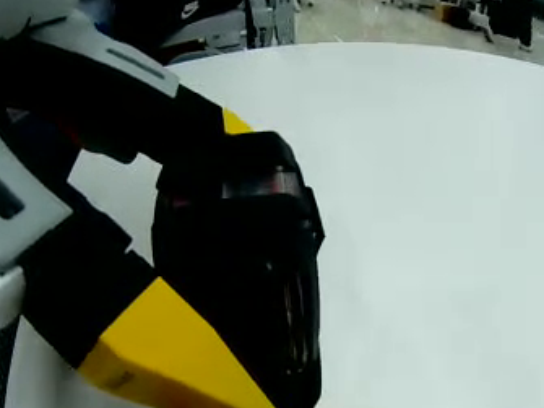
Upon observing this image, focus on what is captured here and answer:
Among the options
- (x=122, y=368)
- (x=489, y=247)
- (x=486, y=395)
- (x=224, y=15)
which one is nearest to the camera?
(x=122, y=368)

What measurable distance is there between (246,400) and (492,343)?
0.416 ft

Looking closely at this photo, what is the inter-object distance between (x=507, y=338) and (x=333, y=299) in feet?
0.30

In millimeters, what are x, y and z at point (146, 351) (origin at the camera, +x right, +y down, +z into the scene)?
(-24, 28, 59)

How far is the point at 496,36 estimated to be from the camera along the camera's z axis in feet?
11.81

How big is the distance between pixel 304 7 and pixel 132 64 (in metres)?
4.62

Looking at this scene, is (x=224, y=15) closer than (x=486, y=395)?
No

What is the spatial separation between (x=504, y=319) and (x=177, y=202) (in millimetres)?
159

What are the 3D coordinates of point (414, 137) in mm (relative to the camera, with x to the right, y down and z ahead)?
(111, -56, 252)

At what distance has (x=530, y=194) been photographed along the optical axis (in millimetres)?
202

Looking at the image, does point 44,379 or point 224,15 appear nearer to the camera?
point 44,379

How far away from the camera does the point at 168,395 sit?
6.2 centimetres

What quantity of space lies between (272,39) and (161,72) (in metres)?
0.84

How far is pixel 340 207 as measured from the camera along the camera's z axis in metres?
0.20

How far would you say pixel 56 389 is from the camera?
12.5 cm

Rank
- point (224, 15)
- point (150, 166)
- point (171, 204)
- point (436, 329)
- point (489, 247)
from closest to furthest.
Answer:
point (171, 204)
point (436, 329)
point (489, 247)
point (150, 166)
point (224, 15)

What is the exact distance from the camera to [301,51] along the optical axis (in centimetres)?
41.2

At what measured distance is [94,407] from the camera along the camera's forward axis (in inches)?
4.69

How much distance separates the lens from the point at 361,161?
230 millimetres

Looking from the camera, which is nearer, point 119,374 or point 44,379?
point 119,374

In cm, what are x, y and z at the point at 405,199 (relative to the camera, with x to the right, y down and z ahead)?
(8.2, -0.5, 20.1)

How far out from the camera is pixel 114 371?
0.06 m

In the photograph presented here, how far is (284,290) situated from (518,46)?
515.1 centimetres
